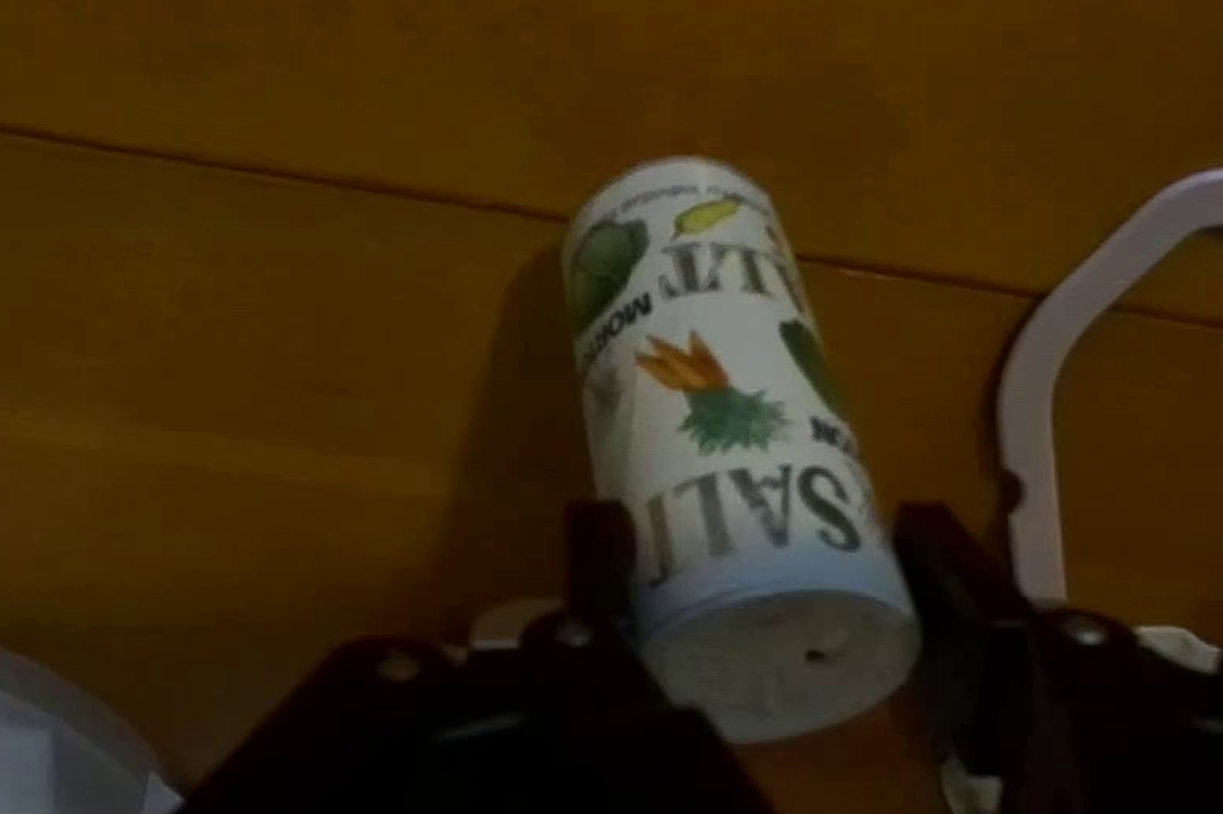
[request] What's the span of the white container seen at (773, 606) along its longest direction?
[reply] 3.8 inches
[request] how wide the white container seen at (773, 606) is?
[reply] 1.5 inches
